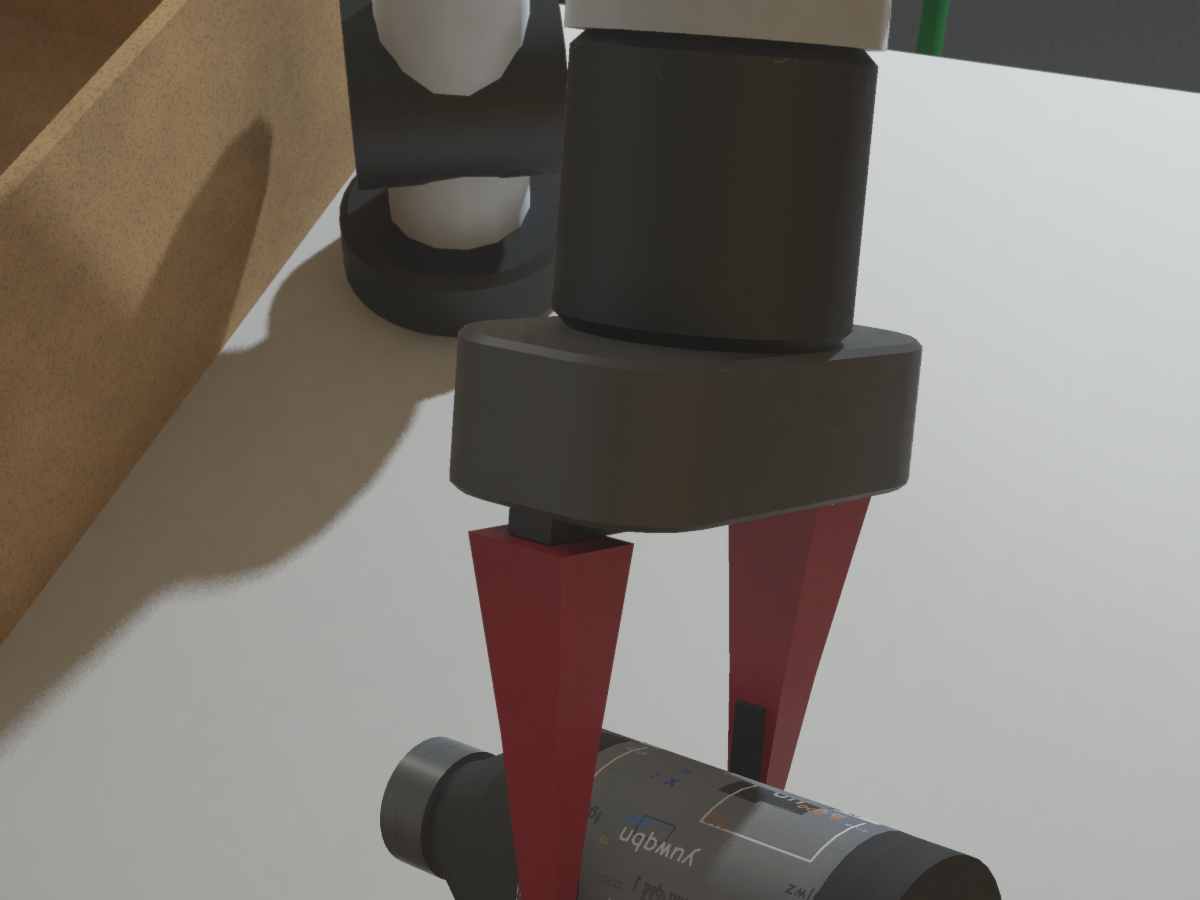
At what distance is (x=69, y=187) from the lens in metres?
0.728

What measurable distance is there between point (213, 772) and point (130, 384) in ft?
0.555

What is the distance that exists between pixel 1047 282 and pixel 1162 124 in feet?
0.449

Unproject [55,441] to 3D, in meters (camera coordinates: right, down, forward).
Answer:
(-0.206, -0.003, 0.770)

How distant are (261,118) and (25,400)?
0.181 meters

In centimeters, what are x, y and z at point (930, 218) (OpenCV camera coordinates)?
(15.4, -10.8, 95.0)

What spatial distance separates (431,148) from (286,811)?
0.273m

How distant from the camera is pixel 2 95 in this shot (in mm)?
998

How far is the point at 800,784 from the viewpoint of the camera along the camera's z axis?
738 millimetres

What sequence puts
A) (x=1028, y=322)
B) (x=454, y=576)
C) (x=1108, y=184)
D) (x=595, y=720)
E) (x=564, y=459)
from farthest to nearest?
(x=1108, y=184) > (x=1028, y=322) > (x=454, y=576) > (x=595, y=720) > (x=564, y=459)

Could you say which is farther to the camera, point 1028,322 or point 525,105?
point 1028,322

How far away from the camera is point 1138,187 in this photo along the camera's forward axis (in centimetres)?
96.7

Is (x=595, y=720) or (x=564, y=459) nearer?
(x=564, y=459)

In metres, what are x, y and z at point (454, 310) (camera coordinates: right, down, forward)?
(-0.063, -0.060, 0.875)

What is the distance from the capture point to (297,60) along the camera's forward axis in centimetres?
87.5

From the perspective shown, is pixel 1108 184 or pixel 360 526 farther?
pixel 1108 184

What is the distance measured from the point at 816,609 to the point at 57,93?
67.6 cm

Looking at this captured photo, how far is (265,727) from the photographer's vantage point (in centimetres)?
75.1

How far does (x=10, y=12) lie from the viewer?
104.0 centimetres

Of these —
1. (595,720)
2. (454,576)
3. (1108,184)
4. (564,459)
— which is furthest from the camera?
(1108,184)

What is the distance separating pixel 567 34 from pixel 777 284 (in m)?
0.694

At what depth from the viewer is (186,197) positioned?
32.06 inches

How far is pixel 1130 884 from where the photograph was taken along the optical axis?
28.01 inches
